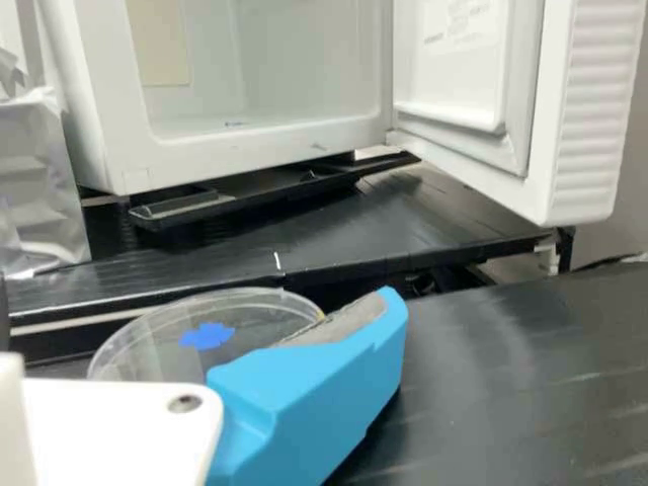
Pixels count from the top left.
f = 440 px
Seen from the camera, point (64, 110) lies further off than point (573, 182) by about one hundred twenty-nine millimetres.
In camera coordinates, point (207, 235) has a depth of three hundred fifty-five millimetres.
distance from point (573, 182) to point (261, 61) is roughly five hundred sixteen millimetres
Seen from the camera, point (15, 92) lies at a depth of three hundred thirty-nine millimetres.
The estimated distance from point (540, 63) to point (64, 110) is three hundred thirty millimetres.
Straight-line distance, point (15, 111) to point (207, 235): one hundred forty-five millimetres.
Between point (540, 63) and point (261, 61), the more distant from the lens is point (261, 61).
